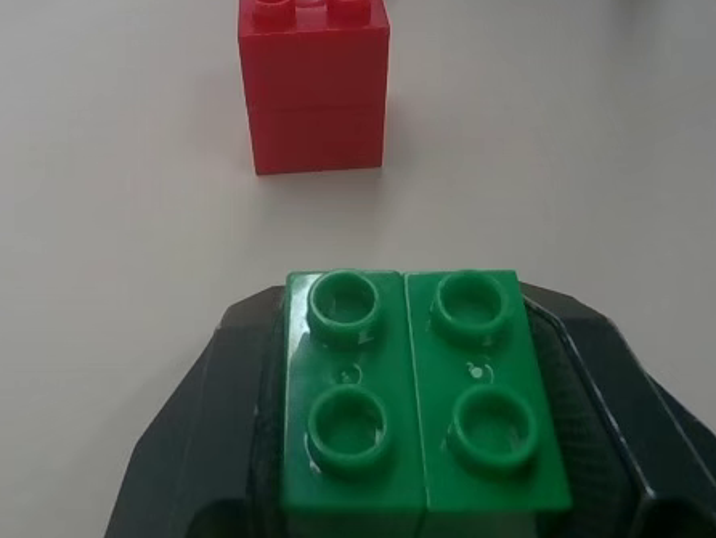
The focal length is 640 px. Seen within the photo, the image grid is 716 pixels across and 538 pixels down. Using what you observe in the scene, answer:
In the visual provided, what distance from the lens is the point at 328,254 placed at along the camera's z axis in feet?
0.429

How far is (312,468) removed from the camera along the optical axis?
0.068 meters

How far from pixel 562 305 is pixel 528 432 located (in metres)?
0.022

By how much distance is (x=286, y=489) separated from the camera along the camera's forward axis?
0.220ft

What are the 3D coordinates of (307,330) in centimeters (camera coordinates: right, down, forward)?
(-0.6, 0.8, 8.0)

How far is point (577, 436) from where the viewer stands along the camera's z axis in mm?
68

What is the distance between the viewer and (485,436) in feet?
0.231

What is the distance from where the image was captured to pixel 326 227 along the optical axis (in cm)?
13.5

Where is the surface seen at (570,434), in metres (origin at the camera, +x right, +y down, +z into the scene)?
(0.023, 0.018, 0.069)

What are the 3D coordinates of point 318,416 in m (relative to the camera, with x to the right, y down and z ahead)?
(-0.004, 0.016, 0.069)

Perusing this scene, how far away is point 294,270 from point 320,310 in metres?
0.048

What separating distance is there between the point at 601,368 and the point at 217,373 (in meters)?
0.042

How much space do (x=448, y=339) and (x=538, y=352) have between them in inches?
0.45

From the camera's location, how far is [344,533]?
0.071 meters

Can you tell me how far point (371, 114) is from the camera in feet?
0.445

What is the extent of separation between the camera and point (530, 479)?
6.8 cm

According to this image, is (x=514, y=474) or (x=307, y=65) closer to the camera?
(x=514, y=474)

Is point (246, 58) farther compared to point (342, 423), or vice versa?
point (246, 58)

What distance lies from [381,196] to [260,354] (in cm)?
7.4
